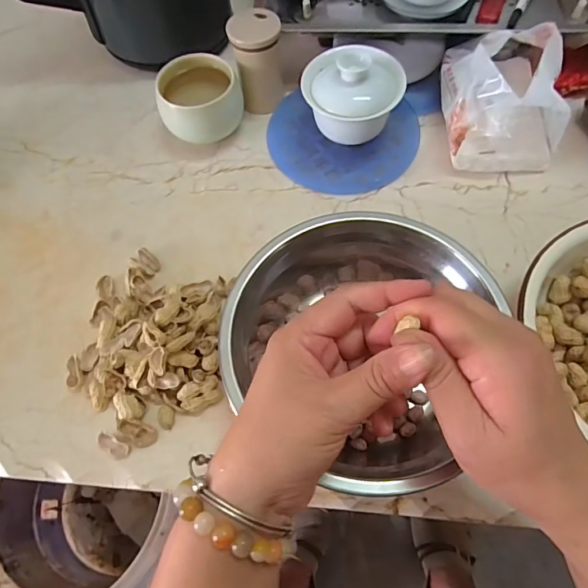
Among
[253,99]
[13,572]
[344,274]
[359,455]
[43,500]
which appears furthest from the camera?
[43,500]

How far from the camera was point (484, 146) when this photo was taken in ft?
1.316

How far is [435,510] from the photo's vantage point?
0.982 feet

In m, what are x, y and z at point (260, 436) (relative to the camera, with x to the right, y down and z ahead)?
(-0.015, 0.065, 0.198)

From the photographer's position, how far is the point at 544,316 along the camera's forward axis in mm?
330

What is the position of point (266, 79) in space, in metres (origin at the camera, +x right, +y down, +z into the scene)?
(-0.028, -0.219, 0.443)

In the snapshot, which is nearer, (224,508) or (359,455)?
(224,508)

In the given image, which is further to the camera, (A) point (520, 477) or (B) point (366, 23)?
(B) point (366, 23)

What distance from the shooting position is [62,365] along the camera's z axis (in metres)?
0.352

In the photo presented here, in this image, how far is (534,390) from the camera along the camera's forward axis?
17.9 cm

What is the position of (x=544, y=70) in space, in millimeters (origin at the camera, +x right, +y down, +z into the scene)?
(209, -187, 363)

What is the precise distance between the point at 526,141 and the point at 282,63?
29.4 cm

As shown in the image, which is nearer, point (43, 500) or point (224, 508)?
point (224, 508)

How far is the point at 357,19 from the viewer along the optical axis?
484mm

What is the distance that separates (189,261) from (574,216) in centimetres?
35.1

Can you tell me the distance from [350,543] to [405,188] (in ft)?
1.795

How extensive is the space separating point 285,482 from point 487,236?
0.300m

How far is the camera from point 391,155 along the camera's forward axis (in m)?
0.435

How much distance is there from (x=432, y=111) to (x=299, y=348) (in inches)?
14.14

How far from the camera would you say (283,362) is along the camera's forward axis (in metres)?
0.211

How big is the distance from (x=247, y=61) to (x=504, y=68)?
27.4cm

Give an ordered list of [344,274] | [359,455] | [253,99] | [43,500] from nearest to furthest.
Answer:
[359,455] < [344,274] < [253,99] < [43,500]

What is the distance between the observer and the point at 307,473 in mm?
196
